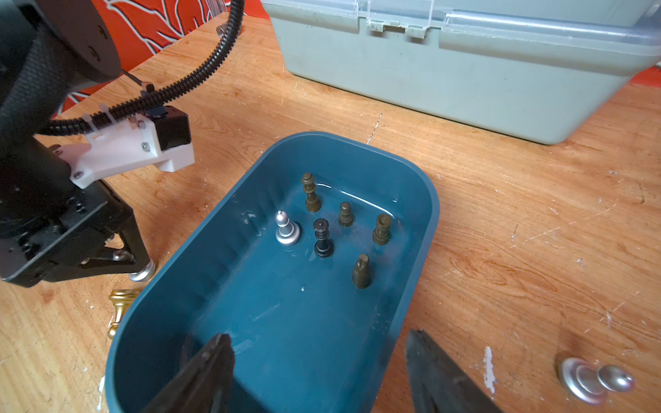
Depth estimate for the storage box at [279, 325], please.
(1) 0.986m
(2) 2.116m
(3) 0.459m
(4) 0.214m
(4) 0.214m

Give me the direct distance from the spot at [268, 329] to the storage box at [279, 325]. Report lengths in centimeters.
0.9cm

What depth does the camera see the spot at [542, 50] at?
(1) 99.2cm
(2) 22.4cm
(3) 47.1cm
(2) 22.4cm

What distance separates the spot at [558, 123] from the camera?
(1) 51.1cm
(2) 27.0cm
(2) 27.0cm

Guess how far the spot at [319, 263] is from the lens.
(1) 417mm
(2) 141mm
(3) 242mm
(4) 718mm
(3) 242mm

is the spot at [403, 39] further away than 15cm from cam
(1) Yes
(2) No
(1) Yes

